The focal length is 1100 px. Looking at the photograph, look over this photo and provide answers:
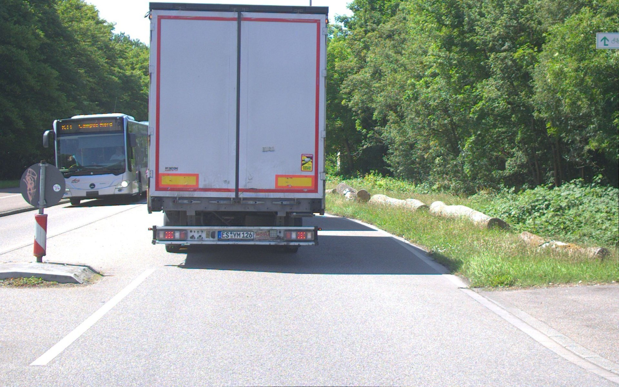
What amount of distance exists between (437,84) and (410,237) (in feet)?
65.8

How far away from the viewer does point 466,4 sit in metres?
38.0

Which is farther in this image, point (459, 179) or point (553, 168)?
point (459, 179)

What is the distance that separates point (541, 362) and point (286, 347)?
2.13 metres

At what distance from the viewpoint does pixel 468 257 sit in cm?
1652

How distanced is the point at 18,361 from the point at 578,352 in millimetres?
4567

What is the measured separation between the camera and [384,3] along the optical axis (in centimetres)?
7103

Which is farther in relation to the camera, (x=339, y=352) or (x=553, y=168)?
(x=553, y=168)

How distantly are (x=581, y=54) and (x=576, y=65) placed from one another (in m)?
0.48

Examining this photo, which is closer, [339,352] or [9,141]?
[339,352]

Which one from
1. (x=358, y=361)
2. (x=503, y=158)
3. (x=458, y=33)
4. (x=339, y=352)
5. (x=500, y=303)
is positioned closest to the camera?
(x=358, y=361)

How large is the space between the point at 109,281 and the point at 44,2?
5687cm

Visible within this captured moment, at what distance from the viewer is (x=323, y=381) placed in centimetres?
790

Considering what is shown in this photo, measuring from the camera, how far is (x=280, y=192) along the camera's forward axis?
15.4 m

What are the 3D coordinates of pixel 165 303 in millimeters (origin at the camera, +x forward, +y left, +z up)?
(11940, 1531, -1226)

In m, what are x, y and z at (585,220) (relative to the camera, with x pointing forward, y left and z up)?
(22.70, -5.72, -0.63)

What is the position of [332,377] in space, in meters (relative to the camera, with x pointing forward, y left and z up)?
(8.04, -0.18, -1.36)

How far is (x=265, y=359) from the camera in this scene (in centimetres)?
867

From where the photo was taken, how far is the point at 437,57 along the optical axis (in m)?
38.1

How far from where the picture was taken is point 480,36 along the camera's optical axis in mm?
38733

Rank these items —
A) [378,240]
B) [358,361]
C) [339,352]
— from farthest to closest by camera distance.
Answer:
[378,240] → [339,352] → [358,361]

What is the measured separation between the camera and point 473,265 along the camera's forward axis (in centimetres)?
1526

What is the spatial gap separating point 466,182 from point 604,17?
18.7 metres
